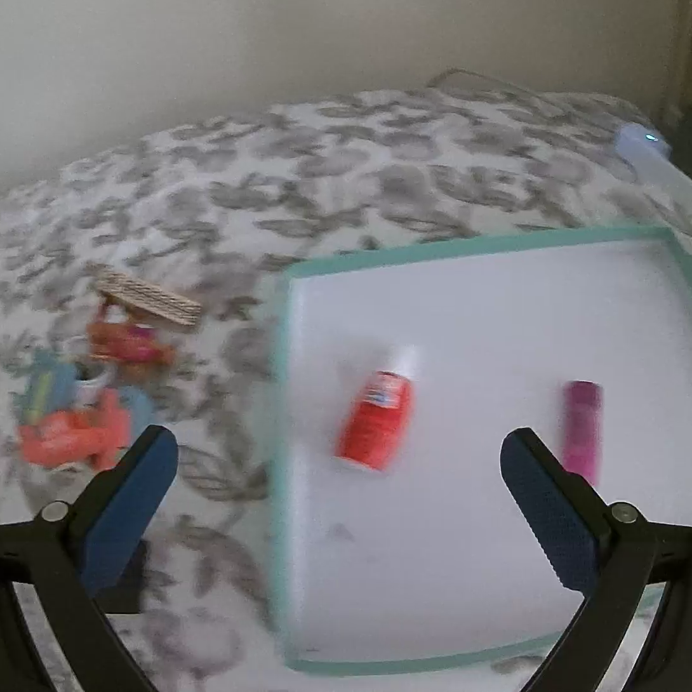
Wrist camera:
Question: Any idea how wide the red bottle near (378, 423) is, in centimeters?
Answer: Roughly 2.8 cm

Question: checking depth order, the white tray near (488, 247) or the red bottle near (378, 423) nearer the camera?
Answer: The red bottle

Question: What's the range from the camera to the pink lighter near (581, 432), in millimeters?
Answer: Roughly 171 mm

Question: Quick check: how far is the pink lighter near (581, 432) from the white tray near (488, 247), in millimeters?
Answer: Roughly 127 mm

